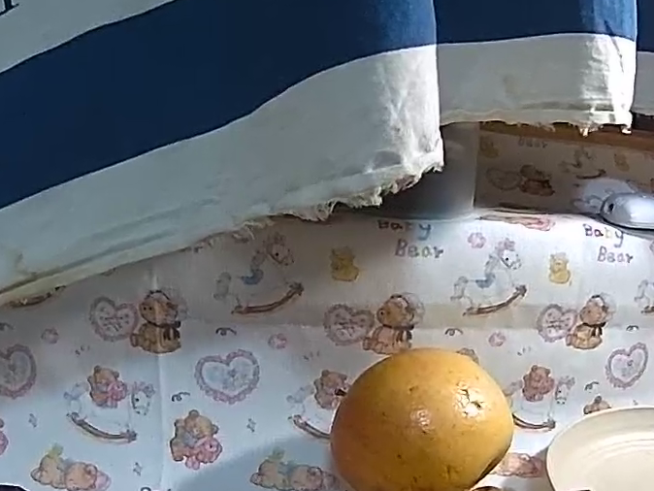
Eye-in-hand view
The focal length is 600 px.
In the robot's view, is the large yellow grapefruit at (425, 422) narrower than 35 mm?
no
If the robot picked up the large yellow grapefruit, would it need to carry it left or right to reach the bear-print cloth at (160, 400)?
left
